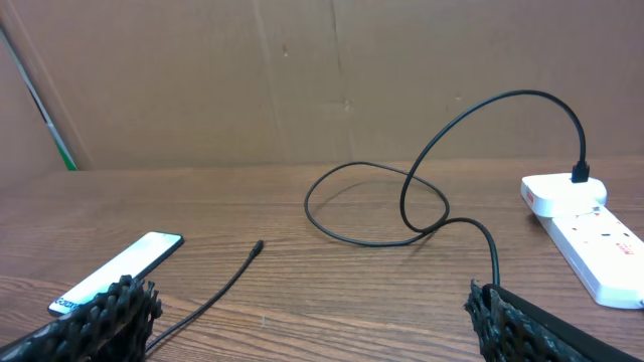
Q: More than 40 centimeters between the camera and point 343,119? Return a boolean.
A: True
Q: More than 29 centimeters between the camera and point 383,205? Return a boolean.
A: True
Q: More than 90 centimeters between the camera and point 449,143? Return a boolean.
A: False
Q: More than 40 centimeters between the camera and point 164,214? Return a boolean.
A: True
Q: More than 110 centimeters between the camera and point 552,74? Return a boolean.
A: False
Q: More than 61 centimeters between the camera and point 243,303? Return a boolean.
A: False
